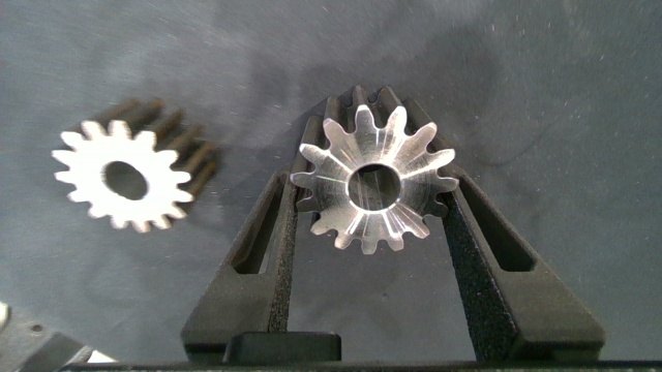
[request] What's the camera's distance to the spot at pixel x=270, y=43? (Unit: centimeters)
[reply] About 11.0 centimeters
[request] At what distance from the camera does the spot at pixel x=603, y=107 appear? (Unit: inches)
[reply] About 4.8 inches
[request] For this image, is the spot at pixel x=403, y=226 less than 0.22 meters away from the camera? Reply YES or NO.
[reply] YES
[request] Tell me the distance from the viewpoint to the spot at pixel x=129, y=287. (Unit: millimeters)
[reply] About 167 millimeters
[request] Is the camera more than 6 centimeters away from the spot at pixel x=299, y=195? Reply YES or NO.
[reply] YES
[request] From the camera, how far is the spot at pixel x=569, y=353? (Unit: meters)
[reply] About 0.063 meters
